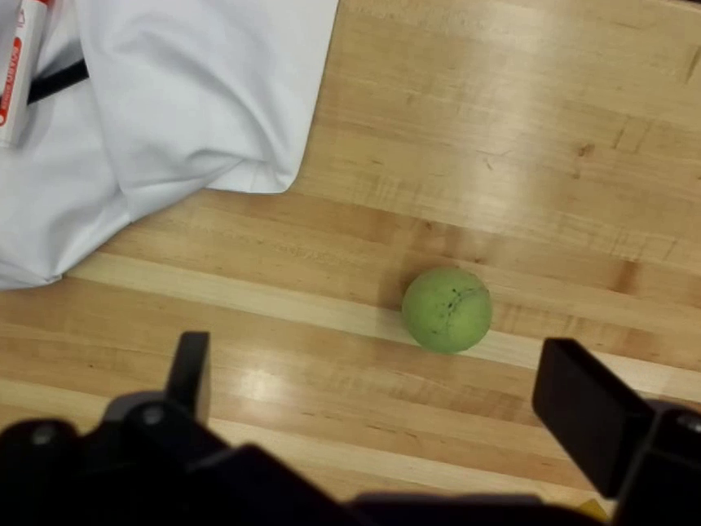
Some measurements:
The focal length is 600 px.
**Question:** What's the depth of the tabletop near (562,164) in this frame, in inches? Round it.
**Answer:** About 18 in

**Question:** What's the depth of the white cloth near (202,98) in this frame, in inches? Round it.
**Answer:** About 16 in

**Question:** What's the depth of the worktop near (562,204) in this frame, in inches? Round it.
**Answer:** About 18 in

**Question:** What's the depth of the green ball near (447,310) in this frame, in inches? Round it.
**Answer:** About 17 in

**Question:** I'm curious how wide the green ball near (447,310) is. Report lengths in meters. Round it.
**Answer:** About 0.06 m

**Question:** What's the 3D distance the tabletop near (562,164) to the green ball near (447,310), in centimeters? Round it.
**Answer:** About 14 cm

